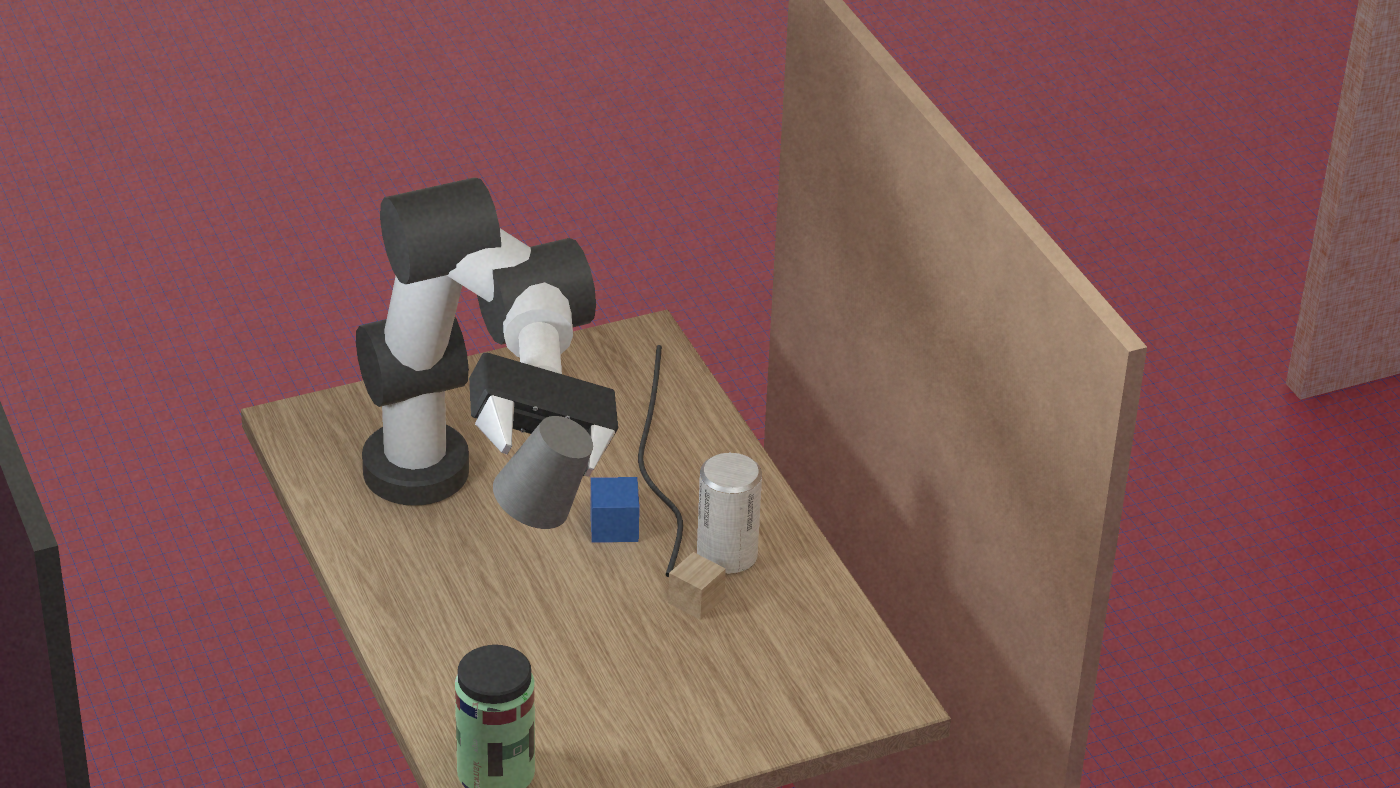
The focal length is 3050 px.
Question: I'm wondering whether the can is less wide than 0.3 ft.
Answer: yes

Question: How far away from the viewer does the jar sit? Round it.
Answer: The jar sits about 10 ft away.

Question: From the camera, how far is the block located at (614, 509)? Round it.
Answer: That's 11 ft.

